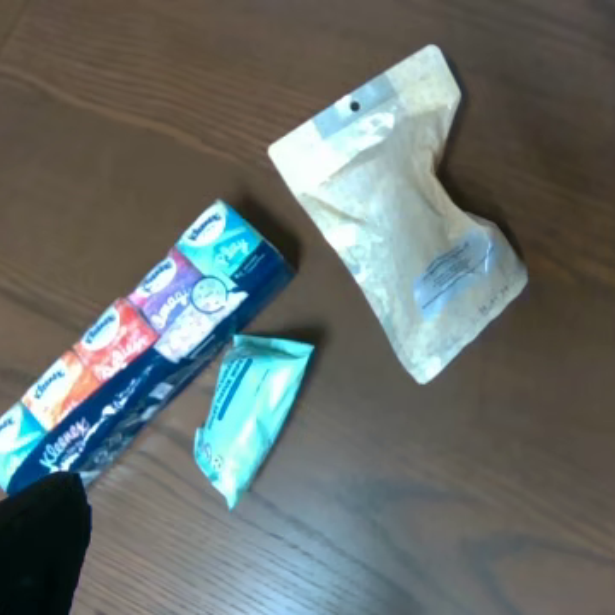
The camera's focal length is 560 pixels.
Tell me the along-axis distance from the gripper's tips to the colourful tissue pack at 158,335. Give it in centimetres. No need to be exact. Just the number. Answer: 28
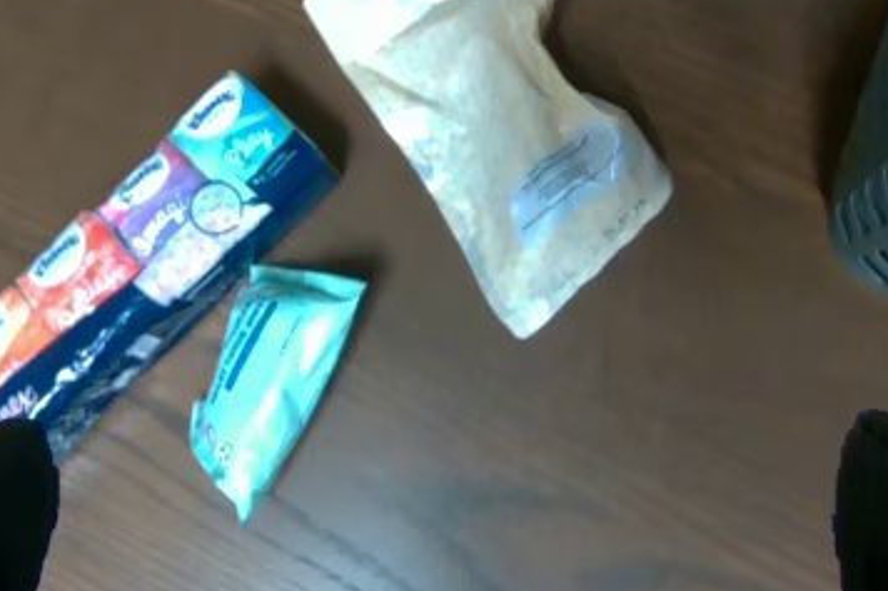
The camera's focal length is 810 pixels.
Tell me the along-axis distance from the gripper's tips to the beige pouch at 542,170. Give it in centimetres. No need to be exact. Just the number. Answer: 30
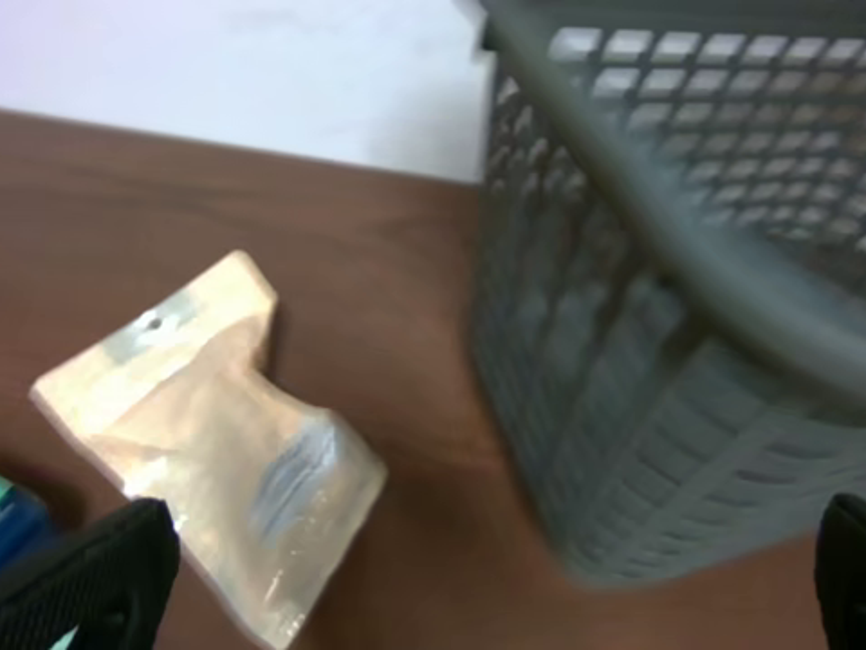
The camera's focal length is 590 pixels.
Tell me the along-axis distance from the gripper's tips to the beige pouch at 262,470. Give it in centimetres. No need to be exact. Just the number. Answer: 19
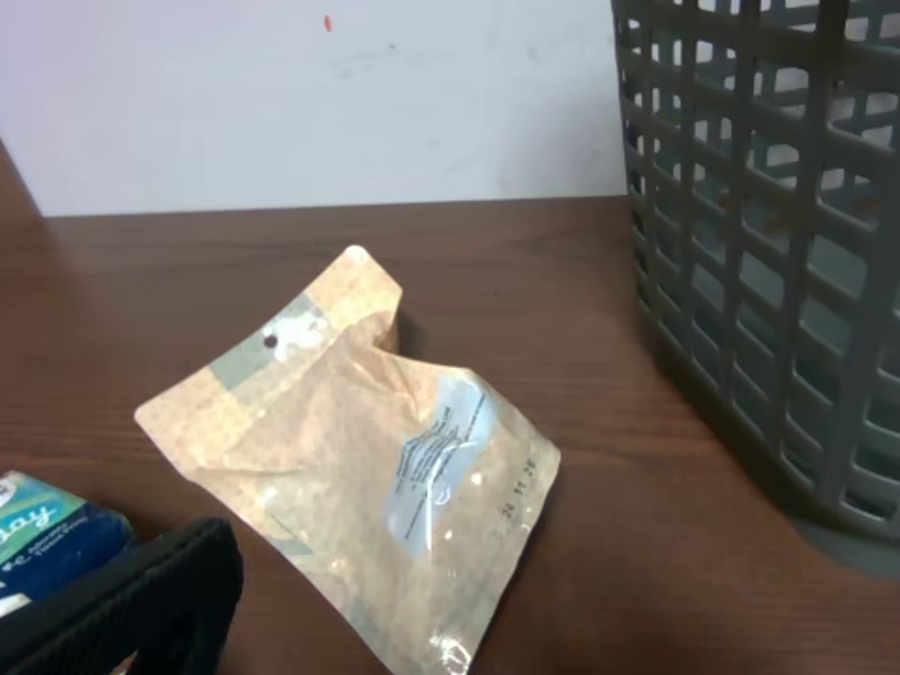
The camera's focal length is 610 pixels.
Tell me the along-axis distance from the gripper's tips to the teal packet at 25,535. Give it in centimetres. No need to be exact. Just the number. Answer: 10
